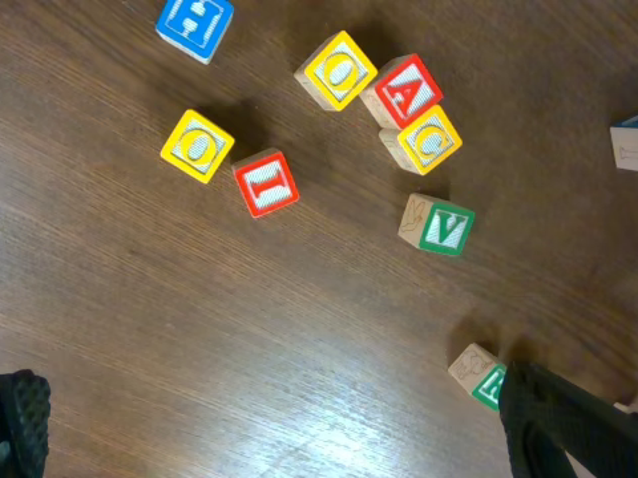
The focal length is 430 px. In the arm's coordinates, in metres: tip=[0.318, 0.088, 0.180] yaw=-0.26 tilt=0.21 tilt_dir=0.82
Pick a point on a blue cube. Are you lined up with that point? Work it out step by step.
Blue cube: at (194, 21)
Where the gripper would land: (230, 213)
Gap right in the image ≈ -0.019 m
Gap up in the image ≈ 0.106 m
Image right, in the arm's axes = (cos(yaw), sin(yaw)) = (cos(-0.26), sin(-0.26)) = (0.966, -0.257)
Image up, in the arm's axes = (-sin(yaw), cos(yaw)) = (0.257, 0.966)
Move = gap right · image right + gap up · image up = -0.019 · (0.966, -0.257) + 0.106 · (0.257, 0.966) = (0.009, 0.107) m
Goal = tip + move = (0.318, 0.088) + (0.009, 0.107) = (0.327, 0.195) m
Distance to move = √(0.009² + 0.107²) = 0.107 m
Lined up (within 0.02 m)? 0.107 ≥ 0.02, so no
